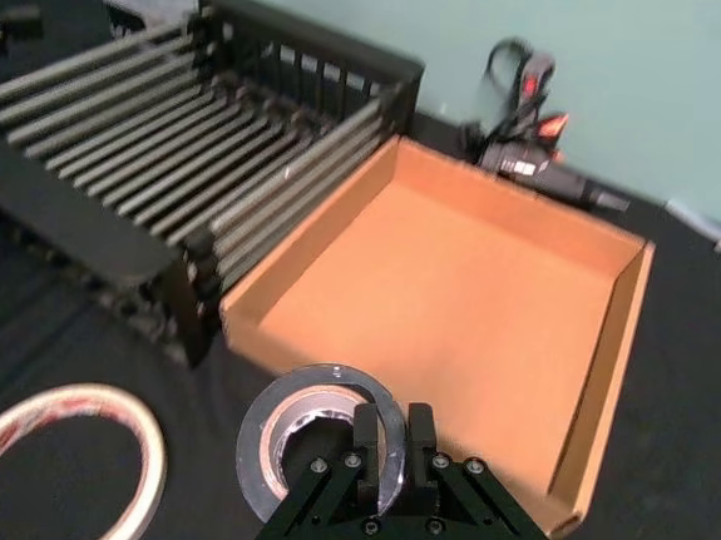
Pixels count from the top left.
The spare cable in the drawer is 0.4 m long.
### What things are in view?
There are two rolls of tape, an open shallow box, a set of metal rollers in a black frame, a dark tool-like object with red parts, and a black gripper.

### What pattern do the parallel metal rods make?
Stripes

### Estimate the true distance between pixel (142, 63) and the roll seen at (300, 415).
roughly 339 millimeters

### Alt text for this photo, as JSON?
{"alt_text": "A robot gripper over a dark table with tape rolls, an open box and a rack of metal rollers"}

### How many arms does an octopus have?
An octopus has eight arms.

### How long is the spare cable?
The spare cable is 0.4 m long.

